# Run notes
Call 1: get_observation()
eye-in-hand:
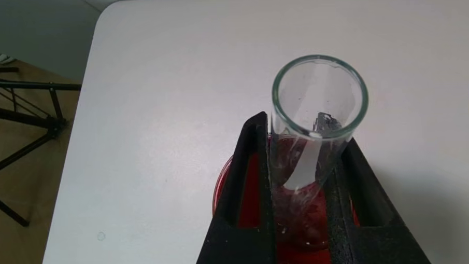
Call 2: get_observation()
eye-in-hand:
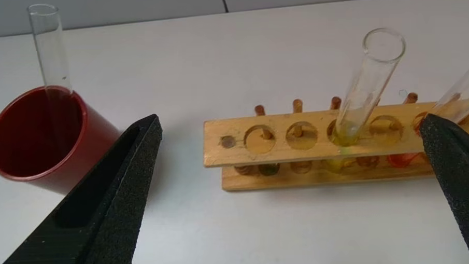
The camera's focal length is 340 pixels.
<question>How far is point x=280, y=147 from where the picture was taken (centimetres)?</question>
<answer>23.6 cm, roughly.</answer>
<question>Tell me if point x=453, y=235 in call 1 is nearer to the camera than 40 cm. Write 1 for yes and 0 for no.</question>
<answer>1</answer>
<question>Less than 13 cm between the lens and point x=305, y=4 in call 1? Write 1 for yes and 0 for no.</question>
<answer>0</answer>
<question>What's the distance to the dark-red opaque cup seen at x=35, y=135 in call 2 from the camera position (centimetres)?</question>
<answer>Depth: 31.8 cm.</answer>
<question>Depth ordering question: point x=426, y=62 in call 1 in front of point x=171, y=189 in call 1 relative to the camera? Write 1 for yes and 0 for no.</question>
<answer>1</answer>
